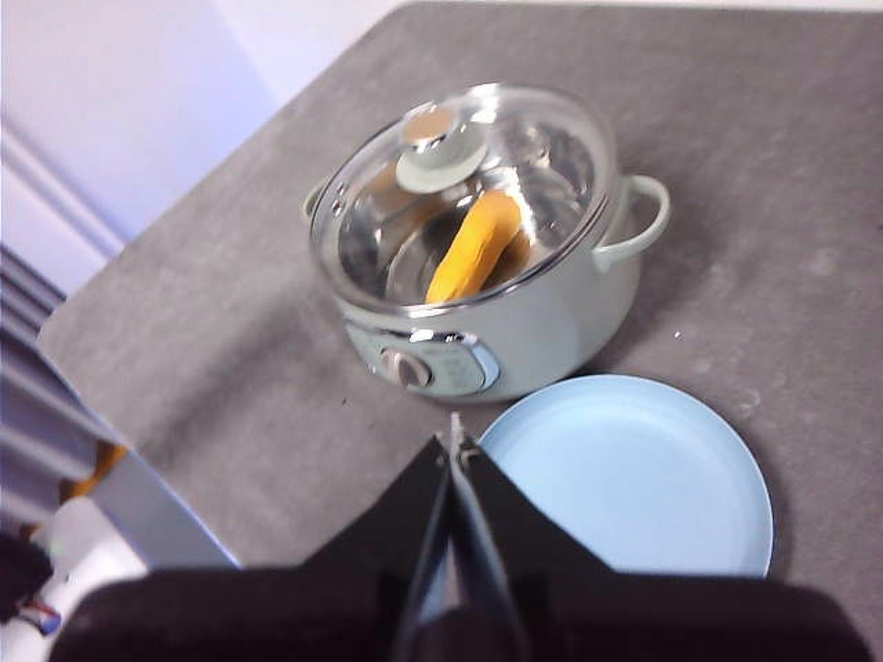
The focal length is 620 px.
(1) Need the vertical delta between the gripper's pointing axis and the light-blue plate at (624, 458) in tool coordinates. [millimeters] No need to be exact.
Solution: Down by 167 mm.
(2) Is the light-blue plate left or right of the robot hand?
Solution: Right.
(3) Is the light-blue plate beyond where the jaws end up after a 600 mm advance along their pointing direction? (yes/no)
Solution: No.
